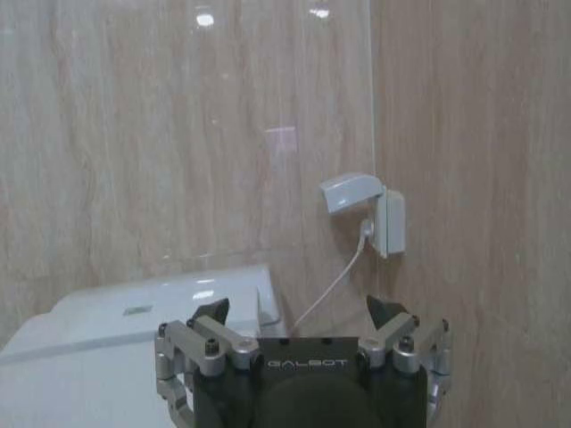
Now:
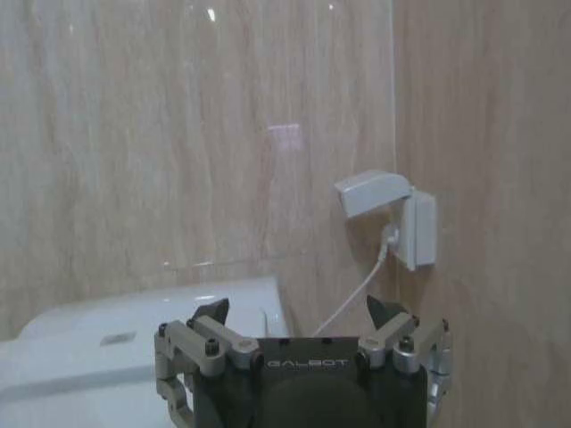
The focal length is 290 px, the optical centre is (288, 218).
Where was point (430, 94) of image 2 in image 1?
[399, 108]
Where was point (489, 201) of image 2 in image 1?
[441, 198]
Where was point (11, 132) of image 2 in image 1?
[38, 140]
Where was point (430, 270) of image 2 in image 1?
[400, 258]
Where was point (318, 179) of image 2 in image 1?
[306, 180]
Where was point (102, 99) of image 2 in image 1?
[116, 110]
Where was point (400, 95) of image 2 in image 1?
[377, 106]
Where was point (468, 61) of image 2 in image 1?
[425, 83]
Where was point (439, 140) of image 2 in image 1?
[406, 146]
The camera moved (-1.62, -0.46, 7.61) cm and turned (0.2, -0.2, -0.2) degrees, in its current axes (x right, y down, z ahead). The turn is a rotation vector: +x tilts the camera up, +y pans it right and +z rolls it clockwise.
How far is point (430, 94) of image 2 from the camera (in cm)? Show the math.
Same point in image 1: (399, 108)
Lens distortion: small, but non-square pixels can throw off triangulation
Depth by eye ≈ 43.2 cm
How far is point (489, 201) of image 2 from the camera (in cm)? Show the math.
Same point in image 1: (441, 198)
Lens distortion: small
Without the rotation = (441, 198) rotated by (-0.2, 0.2, 0.2) degrees = (442, 200)
Disparity in x = 442 − 489 = -47 px
Pixels from centre = 442 − 288 = 154 px
Depth = (focal length × move right − pixels from centre × move ahead) ÷ disparity = (290 × (-1.62) − 154 × 7.61) ÷ (-47) = (-469.8 − 1171.94) ÷ (-47) = -1641.74 ÷ (-47) = 34.9 cm
